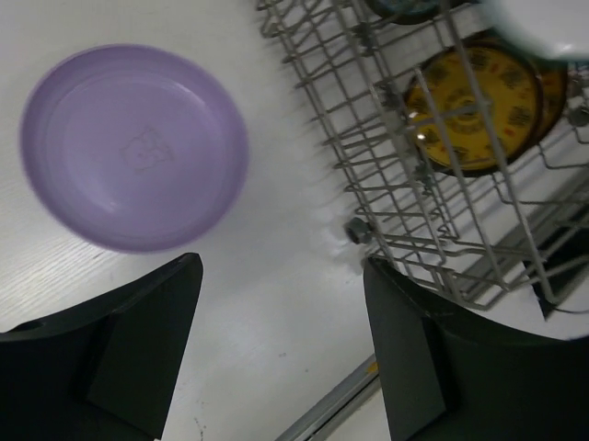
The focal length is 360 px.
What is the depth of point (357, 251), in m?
0.47
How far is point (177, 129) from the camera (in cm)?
37.3
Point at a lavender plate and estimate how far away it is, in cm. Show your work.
Pixel: (133, 138)
Opposite edges: (71, 229), (194, 65)
Span in pixels = √((194 − 71)² + (229 − 65)²) = 205 px
Physical span ≈ 19.9 cm
Depth = focal length × physical span / span in pixels = 360 × 19.9 / 205 = 34.9 cm
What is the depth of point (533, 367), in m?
0.05
